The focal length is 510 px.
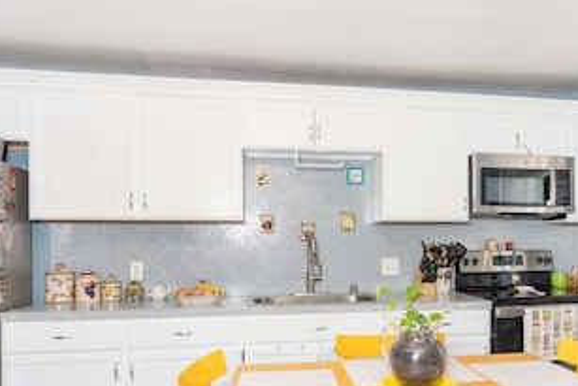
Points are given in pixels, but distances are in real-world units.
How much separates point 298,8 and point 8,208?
1949mm

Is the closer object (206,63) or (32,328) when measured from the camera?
(32,328)

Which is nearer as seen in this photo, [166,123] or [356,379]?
[356,379]

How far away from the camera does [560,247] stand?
378 cm

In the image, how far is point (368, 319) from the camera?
3041 mm

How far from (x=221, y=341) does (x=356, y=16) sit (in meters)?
1.92

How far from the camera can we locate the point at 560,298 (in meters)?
3.10

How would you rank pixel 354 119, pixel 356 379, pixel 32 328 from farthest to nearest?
1. pixel 354 119
2. pixel 32 328
3. pixel 356 379

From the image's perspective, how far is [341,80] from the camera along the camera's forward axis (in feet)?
12.1

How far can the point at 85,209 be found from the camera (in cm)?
323

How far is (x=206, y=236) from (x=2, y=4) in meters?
1.67

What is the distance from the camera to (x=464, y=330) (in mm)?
3086

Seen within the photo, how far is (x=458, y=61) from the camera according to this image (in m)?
3.23

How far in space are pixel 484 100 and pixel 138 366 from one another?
277 centimetres

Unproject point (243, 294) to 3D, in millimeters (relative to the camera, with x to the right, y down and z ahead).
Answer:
(-297, 721, 3585)

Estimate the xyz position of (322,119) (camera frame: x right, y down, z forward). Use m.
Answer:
(0.24, -0.46, 3.39)

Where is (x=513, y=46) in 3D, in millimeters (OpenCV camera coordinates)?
(1314, -844, 2959)

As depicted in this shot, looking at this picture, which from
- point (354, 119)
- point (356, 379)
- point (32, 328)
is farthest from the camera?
point (354, 119)

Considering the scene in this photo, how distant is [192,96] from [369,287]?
1.75 meters

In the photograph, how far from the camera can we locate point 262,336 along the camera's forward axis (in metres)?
3.00

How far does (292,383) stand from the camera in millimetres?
1771

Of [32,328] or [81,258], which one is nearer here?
[32,328]

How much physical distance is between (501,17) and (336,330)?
1931 millimetres
